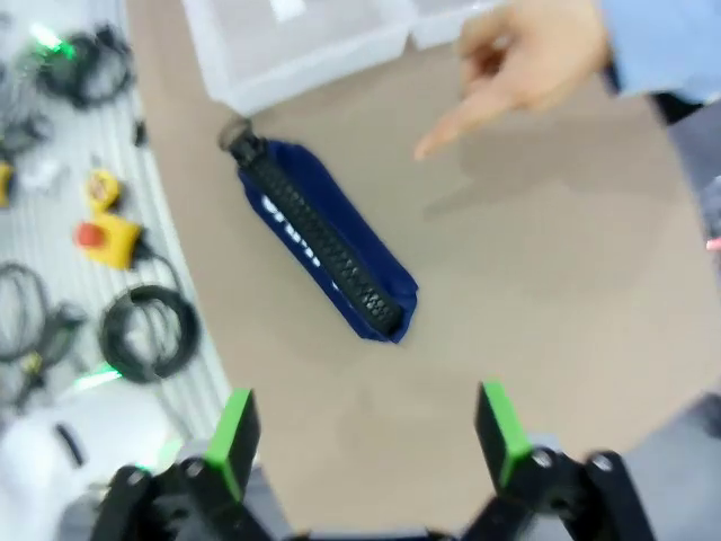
the pouch seen at (328, 241) distance from viewpoint: 31.7 centimeters
nearer item, the point at (484, 90) vs the yellow emergency-stop box seen at (105, 231): The point at (484, 90)
lens-to-point at (615, 334) distance: 38.9 centimeters
the point at (12, 363)-the point at (350, 354) closer to camera: The point at (350, 354)
distance from camera to the point at (291, 309): 41.2 centimeters
depth at the point at (475, 266): 40.1 centimeters
